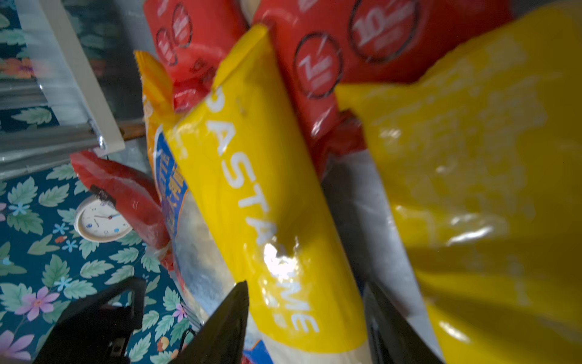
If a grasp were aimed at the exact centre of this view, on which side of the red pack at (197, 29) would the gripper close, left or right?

right

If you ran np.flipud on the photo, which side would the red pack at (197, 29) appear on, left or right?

left

